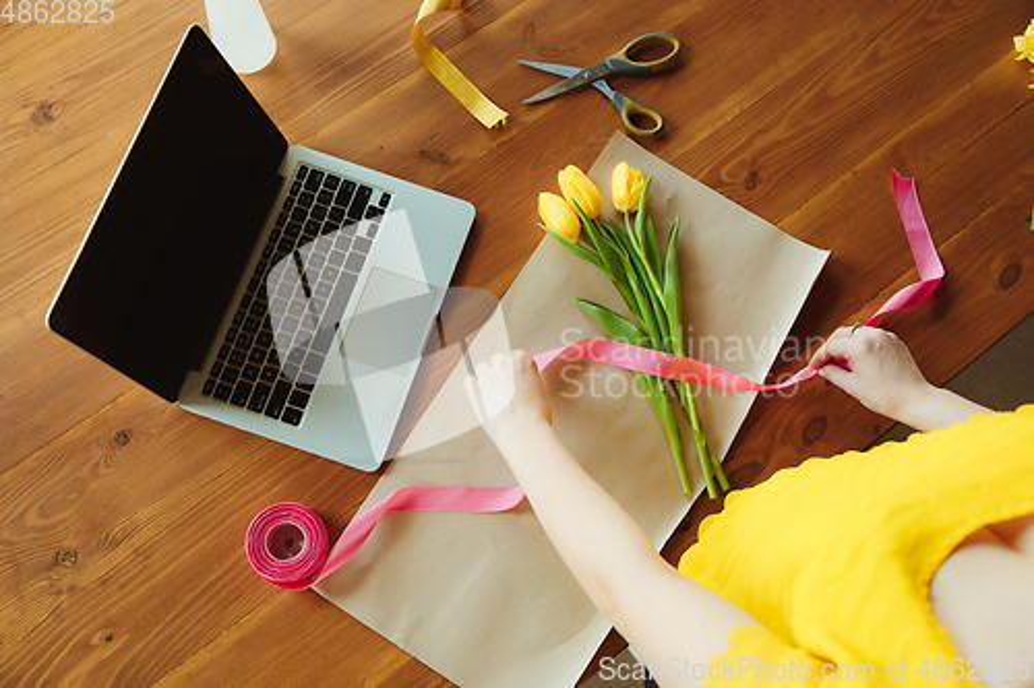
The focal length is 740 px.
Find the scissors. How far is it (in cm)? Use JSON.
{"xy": [615, 69], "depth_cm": 79.1}
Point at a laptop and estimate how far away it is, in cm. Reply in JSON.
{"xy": [259, 271], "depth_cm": 73.6}
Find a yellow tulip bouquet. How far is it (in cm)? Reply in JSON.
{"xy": [633, 288], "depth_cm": 75.4}
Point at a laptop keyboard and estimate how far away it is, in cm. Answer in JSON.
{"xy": [296, 296], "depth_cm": 73.0}
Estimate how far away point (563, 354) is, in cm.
75.9
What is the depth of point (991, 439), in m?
0.541
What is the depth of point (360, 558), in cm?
73.3
